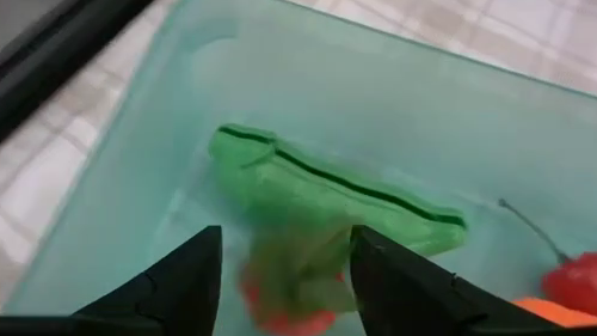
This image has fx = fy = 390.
Q: How far across, left or right, is the cherry seen at (584, 280) from the jaws (cm)? Round it. Spell it out.
A: Eleven centimetres right
Q: Which way should you move, and how far in each direction, so you point directly at the flat green leaf seen at (332, 190) (cm)? Round it. Spell it out.
A: Two centimetres right, zero centimetres up
Q: what depth is the cherry seen at (584, 280) at
Measure in cm. Round it. Spell it out.
A: Fourteen centimetres
